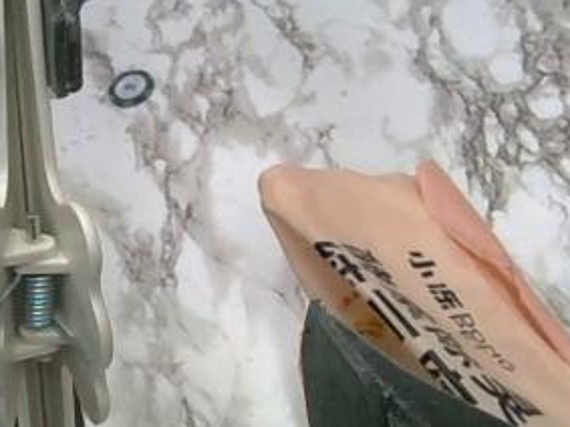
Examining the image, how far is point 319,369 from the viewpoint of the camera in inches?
5.26

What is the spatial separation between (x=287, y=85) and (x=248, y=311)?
0.655ft

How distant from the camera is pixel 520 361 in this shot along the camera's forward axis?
0.347 metres

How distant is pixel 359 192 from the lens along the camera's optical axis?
38.1 cm

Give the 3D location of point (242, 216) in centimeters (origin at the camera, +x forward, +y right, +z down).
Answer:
(56.5, -3.1, 0.2)

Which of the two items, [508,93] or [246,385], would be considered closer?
[246,385]

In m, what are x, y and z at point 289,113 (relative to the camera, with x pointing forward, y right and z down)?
(0.614, 0.002, -0.076)

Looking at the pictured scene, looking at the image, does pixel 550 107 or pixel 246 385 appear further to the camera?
pixel 550 107

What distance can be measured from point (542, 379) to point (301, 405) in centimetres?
17.4

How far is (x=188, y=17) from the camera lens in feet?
2.291

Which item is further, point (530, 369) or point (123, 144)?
point (123, 144)

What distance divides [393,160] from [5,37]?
0.465 meters

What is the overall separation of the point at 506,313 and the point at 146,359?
0.244 m

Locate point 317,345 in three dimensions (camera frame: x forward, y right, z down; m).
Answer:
(0.136, 0.005, 0.022)

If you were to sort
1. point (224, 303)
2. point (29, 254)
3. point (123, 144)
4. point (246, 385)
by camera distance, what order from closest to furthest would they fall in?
point (29, 254), point (246, 385), point (224, 303), point (123, 144)

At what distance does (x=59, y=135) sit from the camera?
0.642 meters

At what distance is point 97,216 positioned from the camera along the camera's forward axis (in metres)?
0.586

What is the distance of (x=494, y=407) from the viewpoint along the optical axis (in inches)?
11.20

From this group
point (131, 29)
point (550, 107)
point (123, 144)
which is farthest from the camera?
point (131, 29)

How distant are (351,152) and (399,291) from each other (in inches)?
9.91

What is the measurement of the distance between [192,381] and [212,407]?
0.075ft

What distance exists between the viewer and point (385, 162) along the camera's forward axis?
0.573m

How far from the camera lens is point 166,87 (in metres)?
0.652
